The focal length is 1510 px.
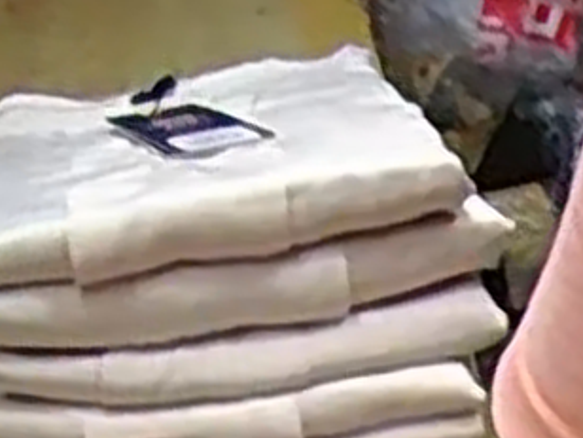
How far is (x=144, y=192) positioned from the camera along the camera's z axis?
1.907ft

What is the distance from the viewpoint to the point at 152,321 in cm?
57.9

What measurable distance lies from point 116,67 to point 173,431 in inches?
24.45

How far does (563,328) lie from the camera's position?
32.8cm

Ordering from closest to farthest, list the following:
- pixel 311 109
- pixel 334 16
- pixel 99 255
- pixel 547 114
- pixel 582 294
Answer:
pixel 582 294 < pixel 99 255 < pixel 311 109 < pixel 334 16 < pixel 547 114

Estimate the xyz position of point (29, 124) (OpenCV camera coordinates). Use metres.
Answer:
(-0.135, -0.049, 0.777)

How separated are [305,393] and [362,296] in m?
0.044

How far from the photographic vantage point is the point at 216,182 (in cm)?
58.1

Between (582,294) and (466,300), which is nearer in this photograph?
(582,294)

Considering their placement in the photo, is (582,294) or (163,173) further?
(163,173)

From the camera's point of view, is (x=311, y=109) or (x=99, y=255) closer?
(x=99, y=255)

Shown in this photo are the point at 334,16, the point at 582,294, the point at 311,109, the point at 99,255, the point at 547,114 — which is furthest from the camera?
the point at 547,114

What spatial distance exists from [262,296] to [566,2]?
1.455m

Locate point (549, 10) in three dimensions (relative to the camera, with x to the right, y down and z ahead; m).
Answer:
(0.324, -0.261, 1.936)

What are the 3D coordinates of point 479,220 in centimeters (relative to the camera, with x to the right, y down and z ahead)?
(7.4, 0.1, 60.1)

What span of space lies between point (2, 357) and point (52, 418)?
32 mm

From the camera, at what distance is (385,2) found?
6.268ft

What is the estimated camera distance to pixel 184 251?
22.42 inches

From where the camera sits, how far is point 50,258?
0.568m

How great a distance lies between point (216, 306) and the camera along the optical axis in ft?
1.903

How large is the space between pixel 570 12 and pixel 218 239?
4.817 ft

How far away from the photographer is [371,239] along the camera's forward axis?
0.586m

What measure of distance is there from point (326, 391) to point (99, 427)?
0.091 m
